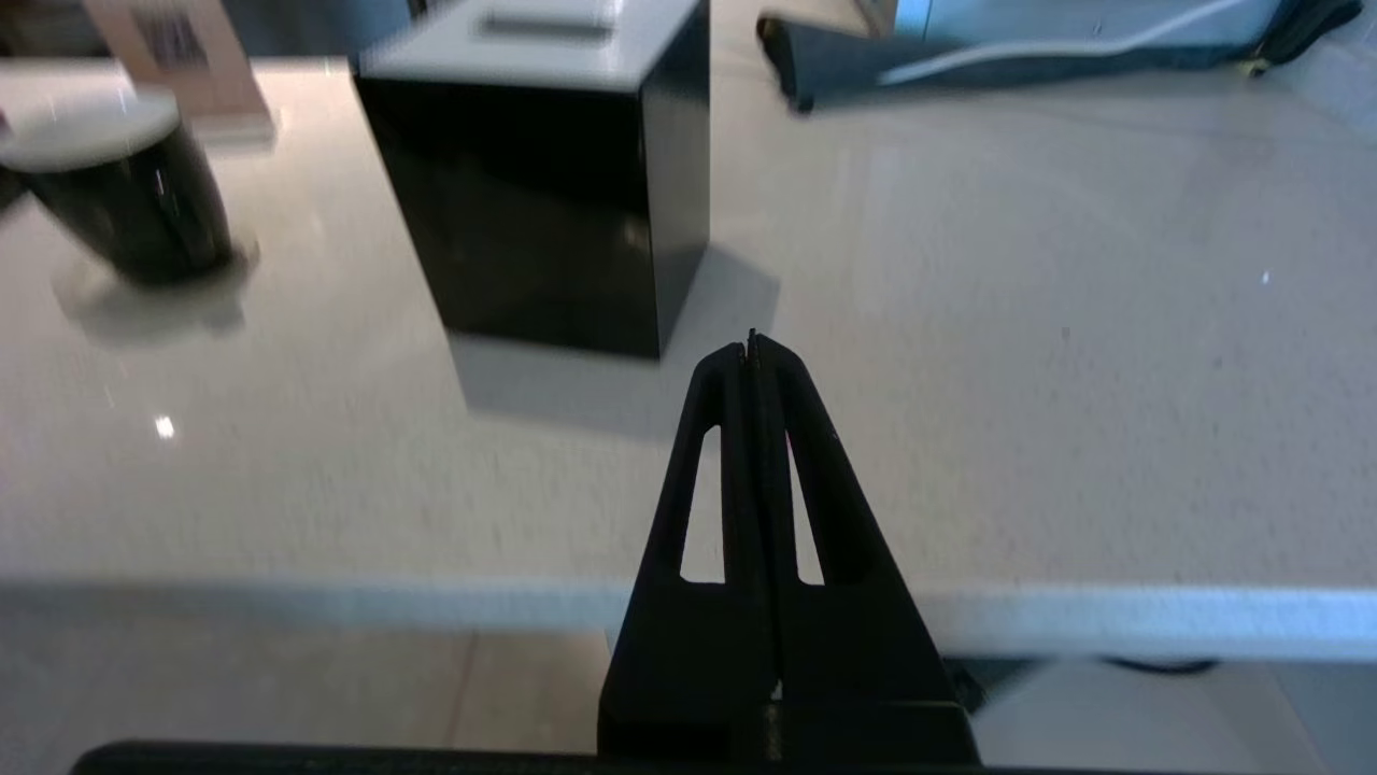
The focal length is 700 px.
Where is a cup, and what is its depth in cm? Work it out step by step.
Position in the image: (125, 194)
Edge pixels: (86, 101), (141, 284)
Span in the image = √((141 - 86)² + (284 - 101)²) = 191 px
True span ≈ 10.8 cm
Depth = focal length × true span / span in the image = 700 × 10.8 / 191 = 39.6 cm
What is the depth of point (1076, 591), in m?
0.276
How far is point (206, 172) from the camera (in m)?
0.426
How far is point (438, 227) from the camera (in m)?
0.342
